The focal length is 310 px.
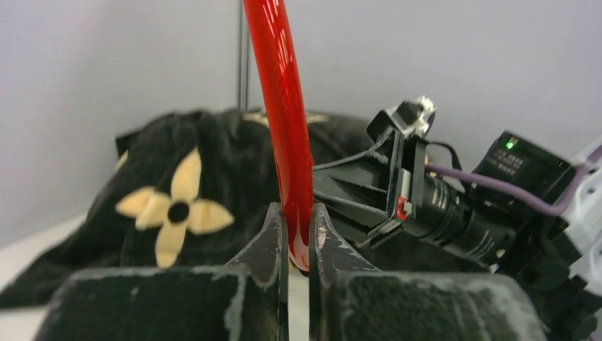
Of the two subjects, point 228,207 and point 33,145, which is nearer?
point 228,207

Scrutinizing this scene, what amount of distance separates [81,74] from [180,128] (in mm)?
223

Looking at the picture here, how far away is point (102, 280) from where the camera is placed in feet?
0.113

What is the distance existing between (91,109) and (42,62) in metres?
0.105

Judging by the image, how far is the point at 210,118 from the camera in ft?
1.645

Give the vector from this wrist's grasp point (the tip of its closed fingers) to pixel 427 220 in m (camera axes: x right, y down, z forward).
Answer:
(0.105, 0.023, 0.110)

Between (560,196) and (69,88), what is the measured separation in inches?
27.94

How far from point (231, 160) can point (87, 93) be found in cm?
33.6

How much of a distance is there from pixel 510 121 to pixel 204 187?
600 mm

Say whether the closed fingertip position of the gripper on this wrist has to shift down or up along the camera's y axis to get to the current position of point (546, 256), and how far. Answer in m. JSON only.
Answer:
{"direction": "down", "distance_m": 0.055}

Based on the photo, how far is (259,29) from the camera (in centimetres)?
9.2

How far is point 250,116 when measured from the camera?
557 millimetres

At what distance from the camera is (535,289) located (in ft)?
0.935

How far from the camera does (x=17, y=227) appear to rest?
1.739 feet

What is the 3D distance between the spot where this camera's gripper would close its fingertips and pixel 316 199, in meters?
0.088

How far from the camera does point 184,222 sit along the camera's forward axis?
43.1cm

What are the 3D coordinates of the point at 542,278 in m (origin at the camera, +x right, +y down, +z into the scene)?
(0.215, 0.097, 0.275)

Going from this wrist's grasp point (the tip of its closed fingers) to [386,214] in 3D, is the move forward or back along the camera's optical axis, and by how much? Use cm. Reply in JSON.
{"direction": "forward", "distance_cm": 8.0}

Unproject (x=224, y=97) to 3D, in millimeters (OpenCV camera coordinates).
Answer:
(-231, -211, 875)

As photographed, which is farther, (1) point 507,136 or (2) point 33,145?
(2) point 33,145

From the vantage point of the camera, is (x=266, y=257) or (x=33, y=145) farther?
(x=33, y=145)

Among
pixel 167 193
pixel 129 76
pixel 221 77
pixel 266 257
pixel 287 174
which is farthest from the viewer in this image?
pixel 221 77

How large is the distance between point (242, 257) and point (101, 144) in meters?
0.665

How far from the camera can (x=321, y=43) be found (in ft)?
2.474

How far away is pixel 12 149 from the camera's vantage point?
49.3cm

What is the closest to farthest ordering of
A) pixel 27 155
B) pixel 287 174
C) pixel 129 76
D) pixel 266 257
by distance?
pixel 266 257 < pixel 287 174 < pixel 27 155 < pixel 129 76

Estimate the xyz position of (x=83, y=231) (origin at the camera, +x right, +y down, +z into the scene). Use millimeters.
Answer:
(-319, 85, 435)
